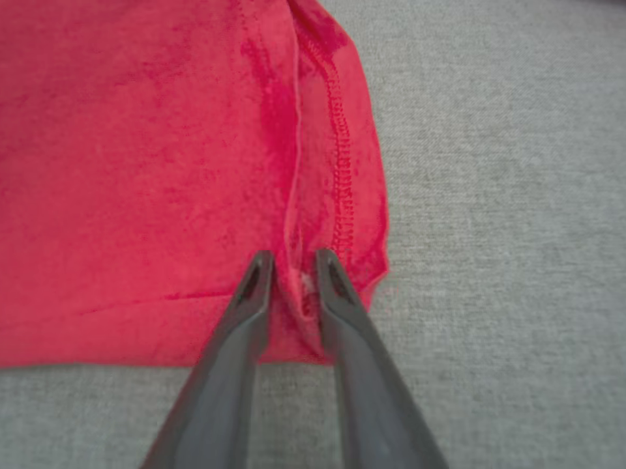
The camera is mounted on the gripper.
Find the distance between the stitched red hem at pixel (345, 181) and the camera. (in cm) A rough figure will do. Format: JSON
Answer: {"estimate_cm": 11}
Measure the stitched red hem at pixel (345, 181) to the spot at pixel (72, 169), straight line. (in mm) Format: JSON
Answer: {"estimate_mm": 96}
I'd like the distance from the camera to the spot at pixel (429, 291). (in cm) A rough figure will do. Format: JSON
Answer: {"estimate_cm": 10}
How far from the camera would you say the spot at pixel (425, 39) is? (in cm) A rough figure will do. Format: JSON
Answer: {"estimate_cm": 15}
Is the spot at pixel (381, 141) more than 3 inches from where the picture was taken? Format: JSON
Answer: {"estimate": true}
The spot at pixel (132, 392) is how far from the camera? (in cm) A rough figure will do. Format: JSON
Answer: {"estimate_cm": 9}
